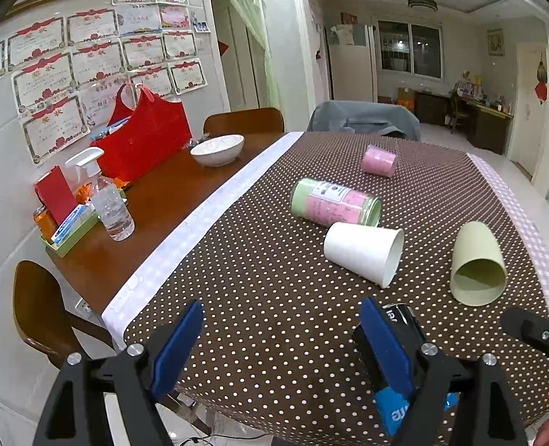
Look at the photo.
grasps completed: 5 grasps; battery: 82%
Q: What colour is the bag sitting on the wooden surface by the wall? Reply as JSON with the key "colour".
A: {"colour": "red"}
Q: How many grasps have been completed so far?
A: 5 grasps
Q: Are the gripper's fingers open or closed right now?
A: open
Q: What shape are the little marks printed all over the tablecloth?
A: round dots
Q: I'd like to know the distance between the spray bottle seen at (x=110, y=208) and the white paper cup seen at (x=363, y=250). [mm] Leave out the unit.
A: 484
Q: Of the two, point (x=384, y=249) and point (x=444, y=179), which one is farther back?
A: point (x=444, y=179)
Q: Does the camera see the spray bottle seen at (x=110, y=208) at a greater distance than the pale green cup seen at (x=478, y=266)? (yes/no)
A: Yes.
